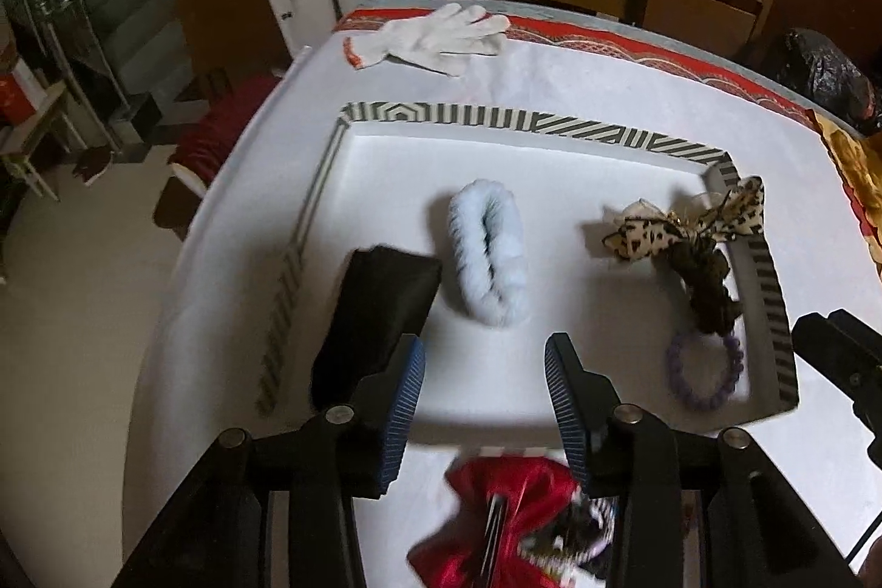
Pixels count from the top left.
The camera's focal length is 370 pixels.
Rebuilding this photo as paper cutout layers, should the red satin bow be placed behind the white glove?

no

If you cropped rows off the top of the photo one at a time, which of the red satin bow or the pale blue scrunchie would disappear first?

the pale blue scrunchie

